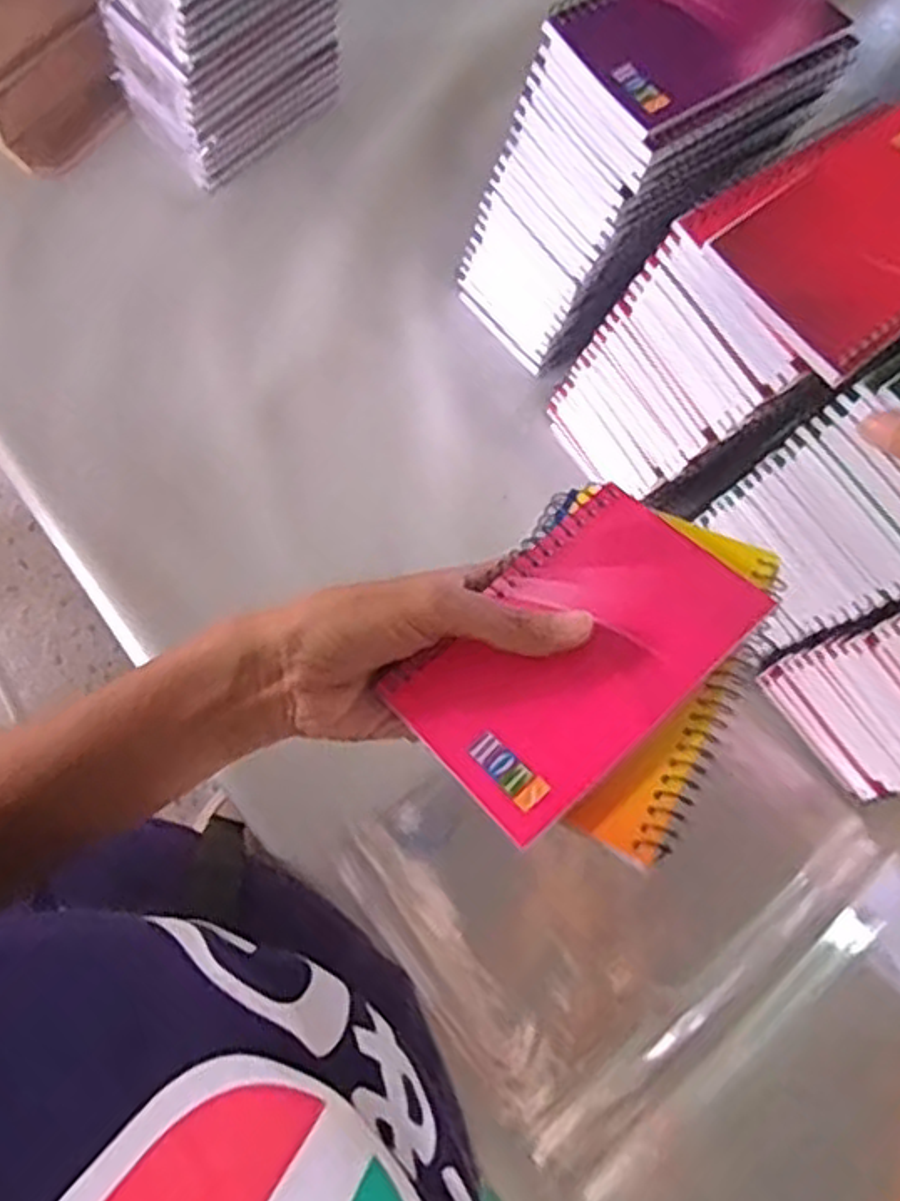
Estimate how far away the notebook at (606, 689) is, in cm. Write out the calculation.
Opposite edges: (670, 515), (514, 845)
Physical span ≈ 13.9 cm
Apparent span = √((670 - 514)² + (845 - 515)²) = 365 px
Focal length ≈ 930 px
Depth = focal length · physical span / apparent span = 930 · 13.9 / 365 = 35.4 cm
